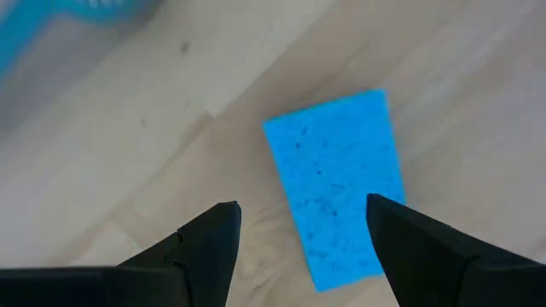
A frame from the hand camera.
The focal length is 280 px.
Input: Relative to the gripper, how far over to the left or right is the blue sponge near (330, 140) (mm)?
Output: Right 17 mm.
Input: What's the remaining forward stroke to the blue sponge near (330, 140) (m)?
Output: 0.037 m.
